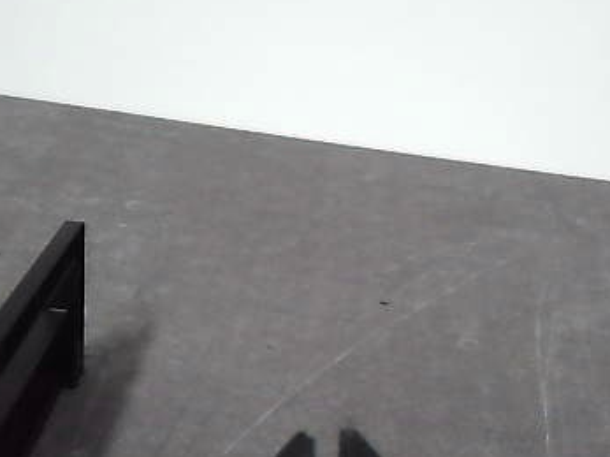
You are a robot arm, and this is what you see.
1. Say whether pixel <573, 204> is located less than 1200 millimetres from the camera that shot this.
yes
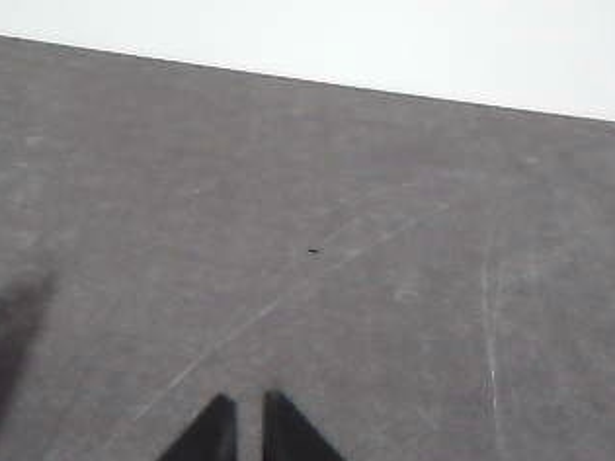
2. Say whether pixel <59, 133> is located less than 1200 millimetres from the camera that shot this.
yes
